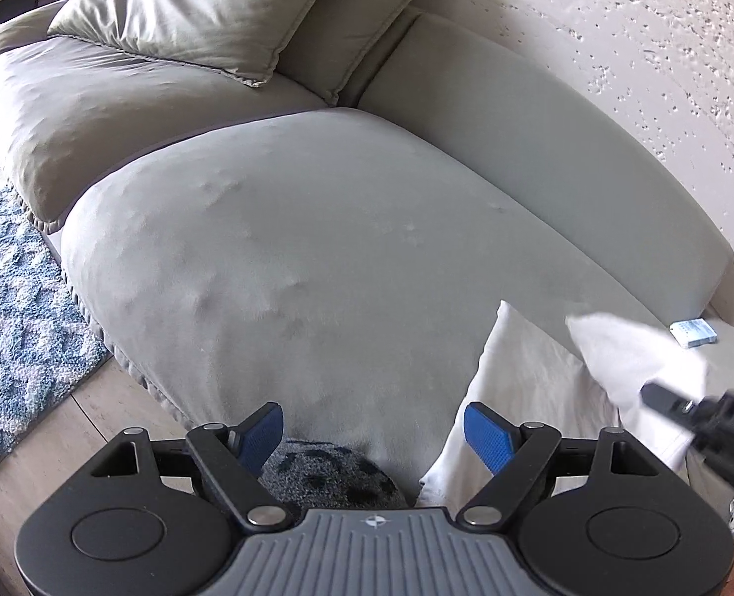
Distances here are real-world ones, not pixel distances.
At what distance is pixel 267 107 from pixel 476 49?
44.1cm

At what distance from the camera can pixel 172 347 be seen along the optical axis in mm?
246

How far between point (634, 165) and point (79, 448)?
44.49 inches

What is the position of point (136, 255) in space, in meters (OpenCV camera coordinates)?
(-0.196, -0.038, 0.270)

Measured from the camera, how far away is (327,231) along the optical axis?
35.7 centimetres

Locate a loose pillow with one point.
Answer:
(184,16)

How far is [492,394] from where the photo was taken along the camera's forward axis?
28.1 cm

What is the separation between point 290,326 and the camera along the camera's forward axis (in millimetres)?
262

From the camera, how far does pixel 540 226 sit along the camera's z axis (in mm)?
599

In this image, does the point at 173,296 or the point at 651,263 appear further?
the point at 651,263

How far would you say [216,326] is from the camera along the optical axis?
0.25 meters

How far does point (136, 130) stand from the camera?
0.40 meters

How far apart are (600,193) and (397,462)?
26.07 inches

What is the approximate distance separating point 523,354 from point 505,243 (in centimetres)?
21.0

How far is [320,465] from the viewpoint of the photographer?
0.556 ft

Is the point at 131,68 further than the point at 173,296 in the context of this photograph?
Yes

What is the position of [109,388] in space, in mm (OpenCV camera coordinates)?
(-450, 149, 514)

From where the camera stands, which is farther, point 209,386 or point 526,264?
point 526,264
